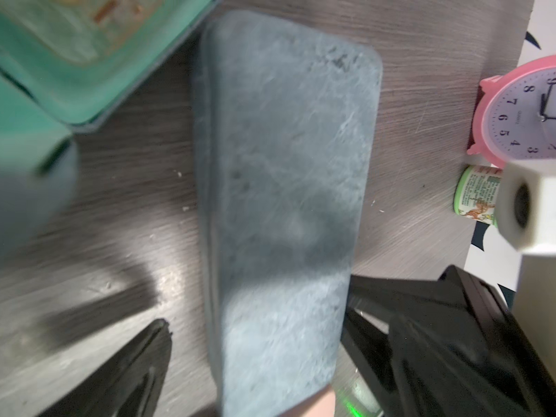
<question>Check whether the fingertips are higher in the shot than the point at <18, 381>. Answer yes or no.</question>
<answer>Yes.</answer>
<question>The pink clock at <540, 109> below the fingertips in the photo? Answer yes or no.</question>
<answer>No.</answer>
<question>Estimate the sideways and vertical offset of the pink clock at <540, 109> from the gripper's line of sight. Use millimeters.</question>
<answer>The horizontal and vertical correction to target the pink clock at <540, 109> is 261 mm to the right and 62 mm up.</answer>
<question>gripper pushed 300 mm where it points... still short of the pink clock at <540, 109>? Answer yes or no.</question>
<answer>No</answer>
